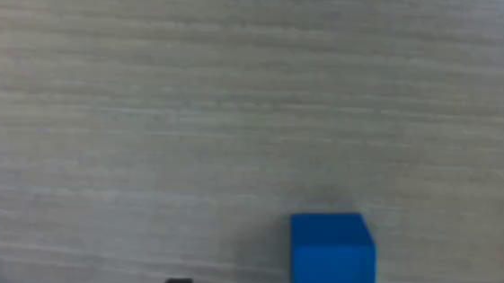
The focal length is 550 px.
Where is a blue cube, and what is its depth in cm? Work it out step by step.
Position in the image: (331, 243)
Opposite edges: (291, 264), (375, 264)
Size in pixels = 375 - 291 = 84 px
True size ≈ 2.5 cm
Depth = focal length · true size / size in pixels = 550 · 2.5 / 84 = 16.4 cm
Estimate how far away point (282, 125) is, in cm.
18.9
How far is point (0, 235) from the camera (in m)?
0.198
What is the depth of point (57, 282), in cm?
20.1
